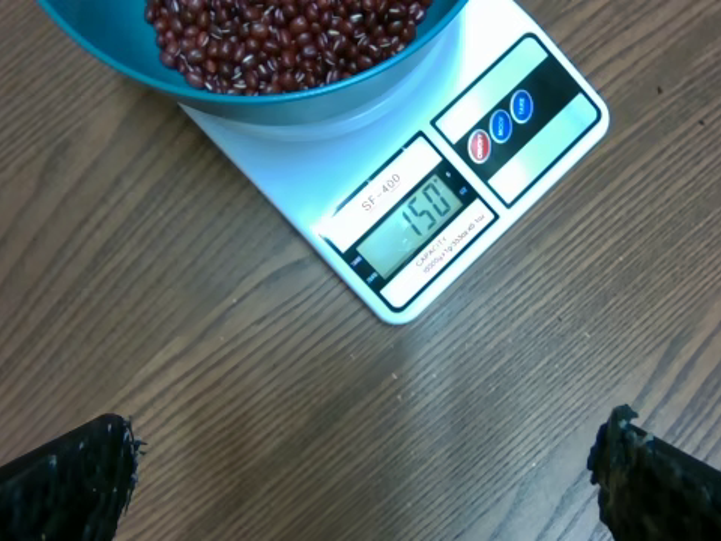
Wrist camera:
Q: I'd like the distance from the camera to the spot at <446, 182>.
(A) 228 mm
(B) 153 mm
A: A
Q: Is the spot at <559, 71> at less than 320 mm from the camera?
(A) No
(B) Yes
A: B
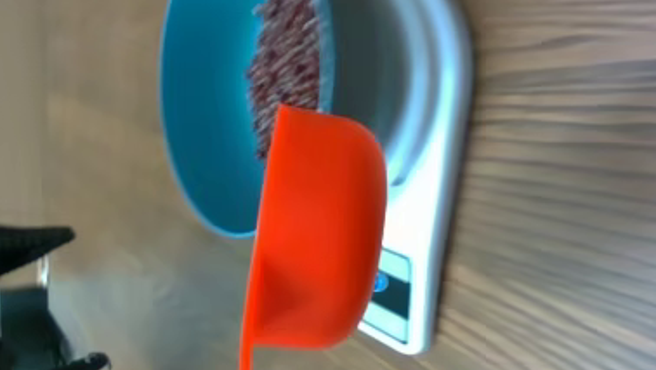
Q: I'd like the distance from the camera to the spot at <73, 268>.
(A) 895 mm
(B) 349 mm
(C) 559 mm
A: A
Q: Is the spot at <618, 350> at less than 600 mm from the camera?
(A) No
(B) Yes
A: B
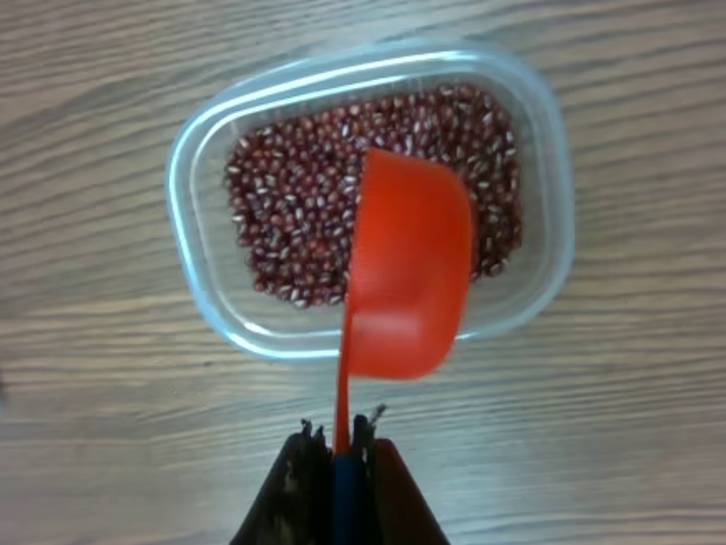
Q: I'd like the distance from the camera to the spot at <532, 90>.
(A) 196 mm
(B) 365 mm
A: A
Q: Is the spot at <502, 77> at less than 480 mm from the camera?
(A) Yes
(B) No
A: A
